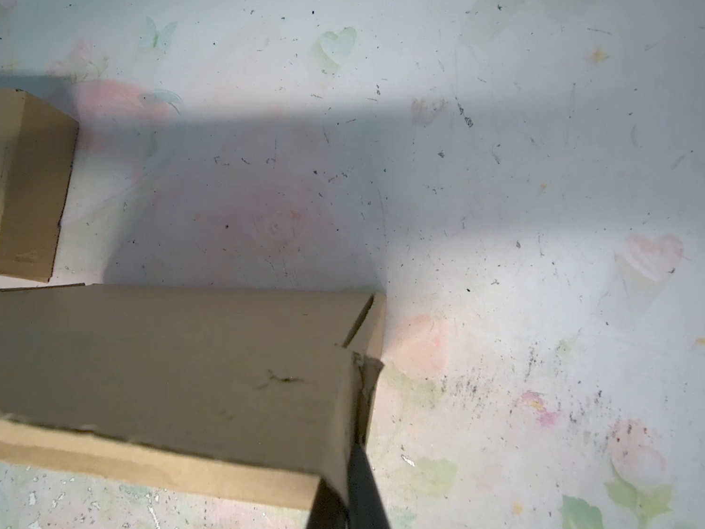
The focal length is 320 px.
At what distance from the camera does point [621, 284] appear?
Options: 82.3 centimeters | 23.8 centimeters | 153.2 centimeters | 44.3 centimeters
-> 23.8 centimeters
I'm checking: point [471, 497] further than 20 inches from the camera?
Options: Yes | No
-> No
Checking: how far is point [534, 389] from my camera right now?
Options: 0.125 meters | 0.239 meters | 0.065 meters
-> 0.239 meters
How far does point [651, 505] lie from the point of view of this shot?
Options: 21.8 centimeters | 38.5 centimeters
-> 21.8 centimeters
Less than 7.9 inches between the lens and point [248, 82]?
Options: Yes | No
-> No
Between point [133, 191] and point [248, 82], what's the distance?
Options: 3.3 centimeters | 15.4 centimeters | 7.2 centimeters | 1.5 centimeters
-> 15.4 centimeters
